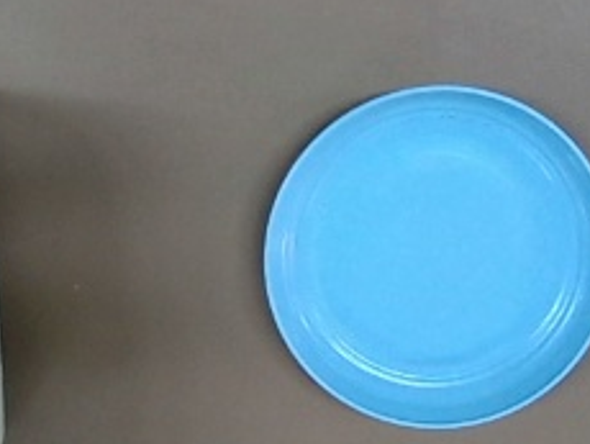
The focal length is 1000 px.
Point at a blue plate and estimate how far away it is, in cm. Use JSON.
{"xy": [442, 234], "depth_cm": 57.4}
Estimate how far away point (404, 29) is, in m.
0.56
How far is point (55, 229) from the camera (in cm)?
58.0
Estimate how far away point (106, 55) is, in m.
0.57
